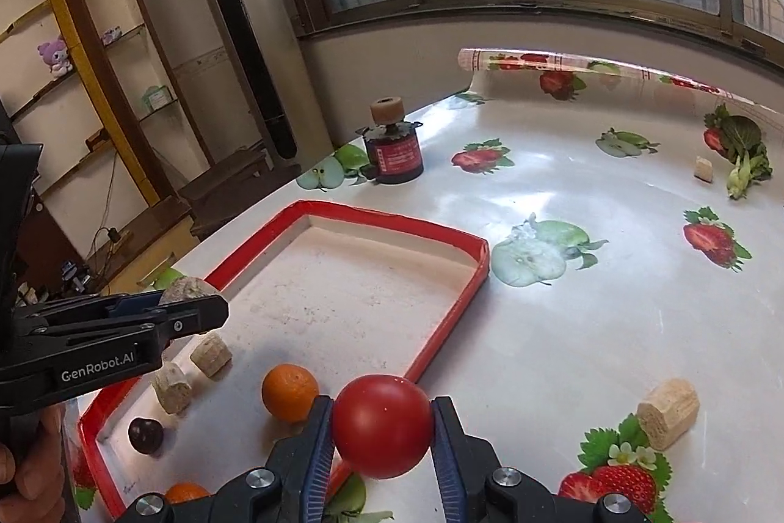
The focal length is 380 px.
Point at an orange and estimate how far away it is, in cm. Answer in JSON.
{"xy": [290, 390], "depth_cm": 20.9}
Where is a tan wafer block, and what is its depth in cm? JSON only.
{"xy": [670, 409], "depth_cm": 14.4}
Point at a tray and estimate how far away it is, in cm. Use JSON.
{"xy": [344, 293], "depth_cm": 29.1}
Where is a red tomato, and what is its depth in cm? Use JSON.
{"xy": [381, 414], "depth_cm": 10.3}
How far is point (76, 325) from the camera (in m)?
0.12
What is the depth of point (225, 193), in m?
1.32
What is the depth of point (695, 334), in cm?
18.9
